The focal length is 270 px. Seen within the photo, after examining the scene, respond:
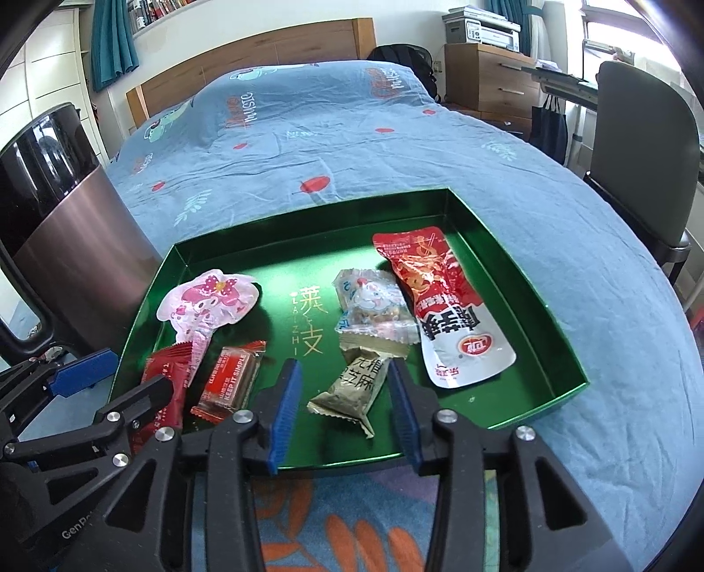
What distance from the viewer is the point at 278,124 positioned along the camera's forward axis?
71.2 centimetres

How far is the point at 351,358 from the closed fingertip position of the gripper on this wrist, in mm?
20

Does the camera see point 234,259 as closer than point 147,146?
Yes

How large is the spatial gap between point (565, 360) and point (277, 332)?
19.5 centimetres

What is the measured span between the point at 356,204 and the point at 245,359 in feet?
0.572

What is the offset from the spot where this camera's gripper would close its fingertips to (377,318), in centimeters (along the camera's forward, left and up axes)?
(3.3, -1.9, 2.2)

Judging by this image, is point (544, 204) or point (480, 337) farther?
point (544, 204)

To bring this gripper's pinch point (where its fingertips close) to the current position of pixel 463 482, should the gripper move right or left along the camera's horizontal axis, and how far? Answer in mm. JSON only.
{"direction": "right", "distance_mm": 27}

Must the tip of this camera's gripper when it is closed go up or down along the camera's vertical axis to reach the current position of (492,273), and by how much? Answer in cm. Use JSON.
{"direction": "up", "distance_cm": 5.4}

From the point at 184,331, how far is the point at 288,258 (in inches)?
4.55

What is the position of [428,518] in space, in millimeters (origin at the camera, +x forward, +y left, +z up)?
(94, -41, -109)

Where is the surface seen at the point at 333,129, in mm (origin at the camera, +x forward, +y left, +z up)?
(588, 26, 413)

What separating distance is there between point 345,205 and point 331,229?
0.092 ft

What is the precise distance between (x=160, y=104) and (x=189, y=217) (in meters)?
1.609

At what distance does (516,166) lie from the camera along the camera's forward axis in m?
0.339

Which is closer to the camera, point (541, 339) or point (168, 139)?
point (541, 339)

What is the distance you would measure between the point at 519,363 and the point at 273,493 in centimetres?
16.8

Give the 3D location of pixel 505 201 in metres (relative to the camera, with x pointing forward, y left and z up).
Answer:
(0.265, -0.191, 0.110)

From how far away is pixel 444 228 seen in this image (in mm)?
251

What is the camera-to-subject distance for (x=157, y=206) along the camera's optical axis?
0.410 metres

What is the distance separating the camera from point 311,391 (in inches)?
6.24

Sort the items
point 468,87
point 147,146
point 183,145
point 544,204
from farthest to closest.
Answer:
point 468,87
point 147,146
point 183,145
point 544,204

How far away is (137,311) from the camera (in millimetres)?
194

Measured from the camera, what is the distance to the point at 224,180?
0.429 metres

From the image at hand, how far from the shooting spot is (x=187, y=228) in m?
0.323

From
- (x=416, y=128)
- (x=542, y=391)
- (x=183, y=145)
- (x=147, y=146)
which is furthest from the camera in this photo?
(x=147, y=146)

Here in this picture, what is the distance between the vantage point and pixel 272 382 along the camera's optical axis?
16.5cm
